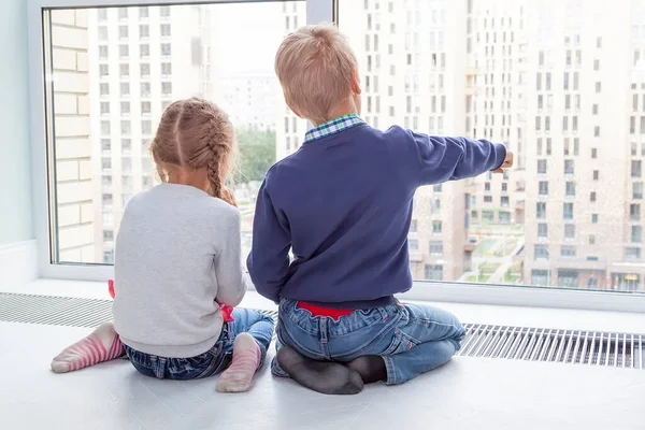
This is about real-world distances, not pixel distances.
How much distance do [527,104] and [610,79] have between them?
0.25 metres

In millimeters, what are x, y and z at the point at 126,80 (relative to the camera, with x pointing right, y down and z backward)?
(-727, -500, -3178)

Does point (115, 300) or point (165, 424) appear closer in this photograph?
point (165, 424)

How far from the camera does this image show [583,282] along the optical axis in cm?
271

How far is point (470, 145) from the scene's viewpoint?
6.88 ft

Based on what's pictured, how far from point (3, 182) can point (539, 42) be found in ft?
6.33

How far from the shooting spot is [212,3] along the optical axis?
3031 mm

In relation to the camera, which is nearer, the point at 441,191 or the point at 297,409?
the point at 297,409

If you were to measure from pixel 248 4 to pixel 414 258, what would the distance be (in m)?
1.06

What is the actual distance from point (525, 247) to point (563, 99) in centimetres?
48

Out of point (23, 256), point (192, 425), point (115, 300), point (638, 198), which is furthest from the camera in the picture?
point (23, 256)

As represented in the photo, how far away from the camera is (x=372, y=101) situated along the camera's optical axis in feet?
9.43

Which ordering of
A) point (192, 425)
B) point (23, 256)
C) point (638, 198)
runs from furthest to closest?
point (23, 256)
point (638, 198)
point (192, 425)

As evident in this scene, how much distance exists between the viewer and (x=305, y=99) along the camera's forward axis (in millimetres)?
1976

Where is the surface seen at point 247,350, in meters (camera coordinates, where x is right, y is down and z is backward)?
(-0.18, 0.32, -2.03)

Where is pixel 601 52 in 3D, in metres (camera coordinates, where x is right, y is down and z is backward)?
(0.85, -0.50, -2.61)

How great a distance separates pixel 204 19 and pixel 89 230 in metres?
0.91

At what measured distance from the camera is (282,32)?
299 cm

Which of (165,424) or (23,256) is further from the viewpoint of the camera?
(23,256)

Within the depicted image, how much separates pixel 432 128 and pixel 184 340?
1233 mm

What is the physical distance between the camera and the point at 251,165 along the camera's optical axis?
3061mm

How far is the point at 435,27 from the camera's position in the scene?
2775 millimetres

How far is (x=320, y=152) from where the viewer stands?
6.40ft
